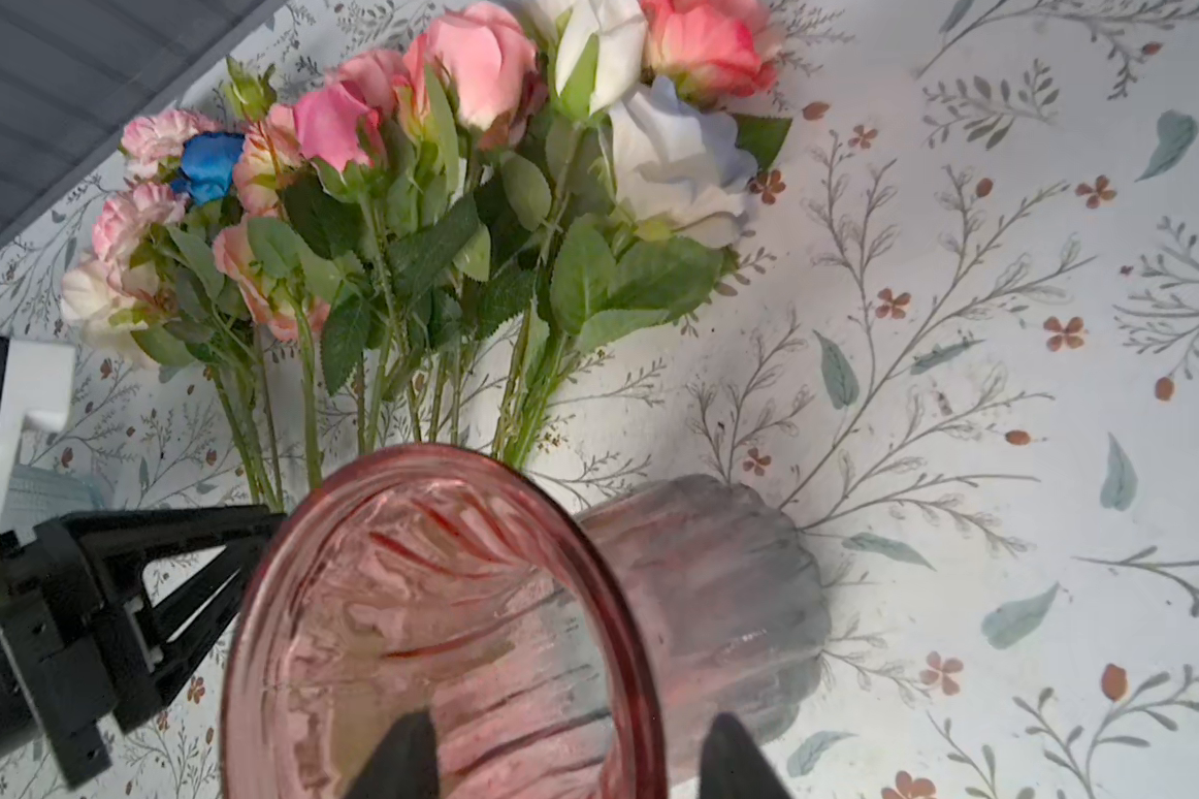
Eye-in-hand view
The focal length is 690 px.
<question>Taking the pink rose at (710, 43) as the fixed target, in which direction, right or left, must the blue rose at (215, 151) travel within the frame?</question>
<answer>Right</answer>
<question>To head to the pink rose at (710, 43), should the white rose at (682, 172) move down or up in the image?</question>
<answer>Up</answer>
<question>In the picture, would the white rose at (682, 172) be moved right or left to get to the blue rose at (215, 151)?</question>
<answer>Left</answer>
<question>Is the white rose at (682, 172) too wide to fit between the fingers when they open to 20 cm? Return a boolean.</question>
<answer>False</answer>
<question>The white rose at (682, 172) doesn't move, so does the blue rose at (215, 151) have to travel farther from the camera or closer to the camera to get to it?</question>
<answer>Closer</answer>
